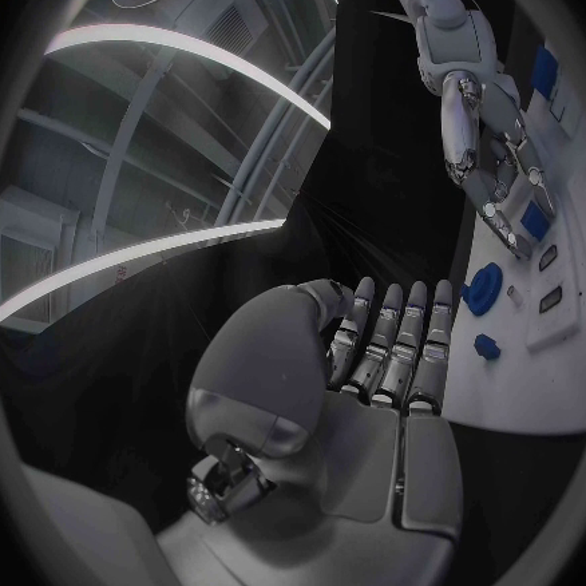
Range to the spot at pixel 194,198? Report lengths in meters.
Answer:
approximately 2.194 meters
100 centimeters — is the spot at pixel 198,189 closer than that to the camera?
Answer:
no
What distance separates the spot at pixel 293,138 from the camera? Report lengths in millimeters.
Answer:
approximately 2462 millimeters
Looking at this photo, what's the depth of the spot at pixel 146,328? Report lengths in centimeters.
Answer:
approximately 57.0 centimeters
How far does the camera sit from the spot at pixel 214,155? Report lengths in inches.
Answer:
approximately 76.1 inches
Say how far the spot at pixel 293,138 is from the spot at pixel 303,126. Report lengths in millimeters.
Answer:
approximately 212 millimeters
